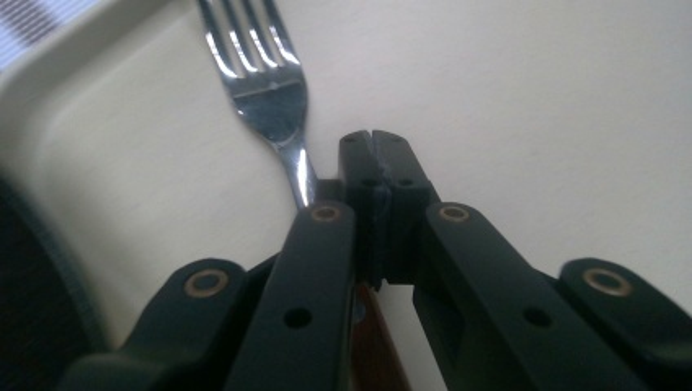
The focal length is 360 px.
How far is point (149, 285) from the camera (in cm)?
10.0
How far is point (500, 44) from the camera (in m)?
0.12
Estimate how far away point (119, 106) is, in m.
0.11
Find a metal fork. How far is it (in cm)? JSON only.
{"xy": [270, 98], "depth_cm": 11.1}
